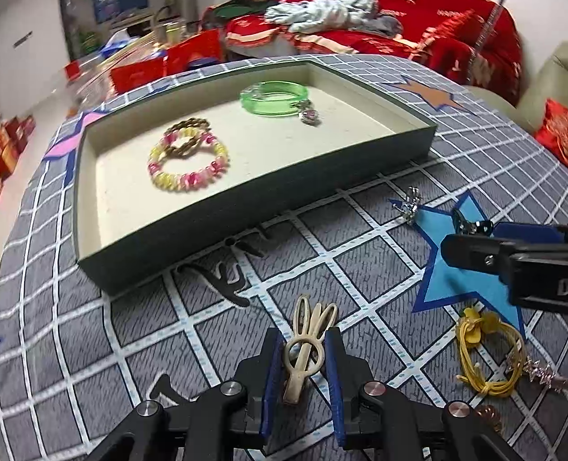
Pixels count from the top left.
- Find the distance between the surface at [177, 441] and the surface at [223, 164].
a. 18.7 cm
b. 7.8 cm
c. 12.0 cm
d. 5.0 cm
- a.
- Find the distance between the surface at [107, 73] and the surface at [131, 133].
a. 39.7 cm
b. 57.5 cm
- b.
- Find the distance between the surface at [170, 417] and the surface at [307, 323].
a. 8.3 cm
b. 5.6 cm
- a.
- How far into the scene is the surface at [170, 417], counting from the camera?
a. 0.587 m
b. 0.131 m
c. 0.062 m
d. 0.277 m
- c.
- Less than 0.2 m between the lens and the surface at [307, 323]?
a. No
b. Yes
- b.
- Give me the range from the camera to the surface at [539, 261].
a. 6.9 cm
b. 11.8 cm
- a.
